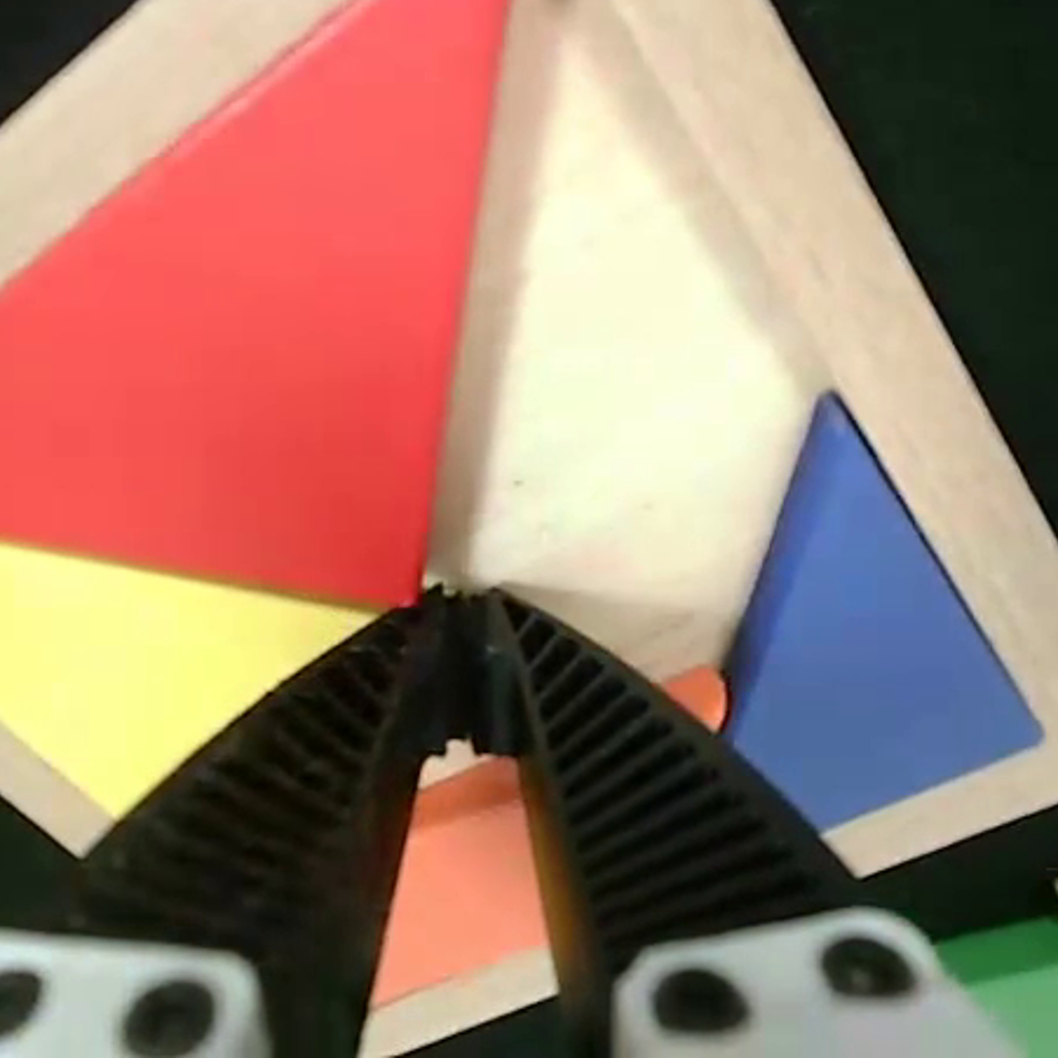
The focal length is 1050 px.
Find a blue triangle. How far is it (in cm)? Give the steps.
Position in the image: (869, 639)
Edges: (730, 692), (940, 564)
Size in the image = sqrt((940 - 730)^2 + (692 - 564)^2) = 246 px
True size ≈ 3.0 cm
Depth = focal length * true size / size in the image = 1050 * 3.0 / 246 = 12.8 cm
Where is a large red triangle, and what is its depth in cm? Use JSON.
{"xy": [238, 331], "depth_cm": 11.3}
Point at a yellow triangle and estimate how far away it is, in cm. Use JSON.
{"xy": [73, 639], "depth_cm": 13.5}
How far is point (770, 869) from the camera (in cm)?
8.9
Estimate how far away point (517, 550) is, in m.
0.129
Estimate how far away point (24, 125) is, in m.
0.103
